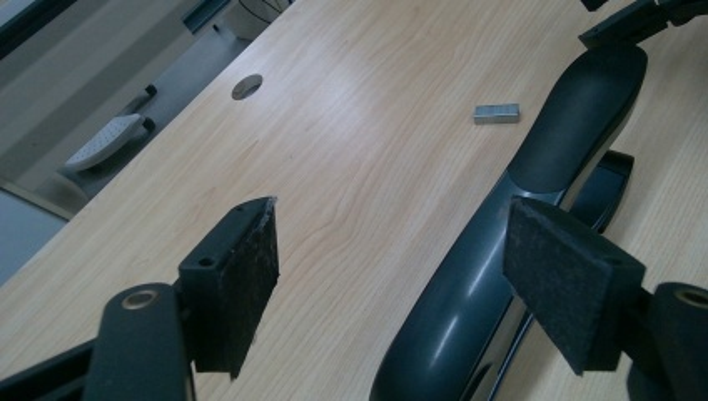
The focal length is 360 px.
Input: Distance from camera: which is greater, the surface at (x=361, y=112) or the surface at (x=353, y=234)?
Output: surface at (x=361, y=112)
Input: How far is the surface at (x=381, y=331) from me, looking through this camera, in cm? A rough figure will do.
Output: 25
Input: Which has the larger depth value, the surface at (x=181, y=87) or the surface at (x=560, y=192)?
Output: surface at (x=181, y=87)
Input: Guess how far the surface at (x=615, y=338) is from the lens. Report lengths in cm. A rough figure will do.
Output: 7
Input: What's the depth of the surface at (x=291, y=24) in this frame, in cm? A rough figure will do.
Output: 55
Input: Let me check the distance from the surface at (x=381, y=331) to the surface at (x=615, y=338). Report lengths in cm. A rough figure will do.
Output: 19
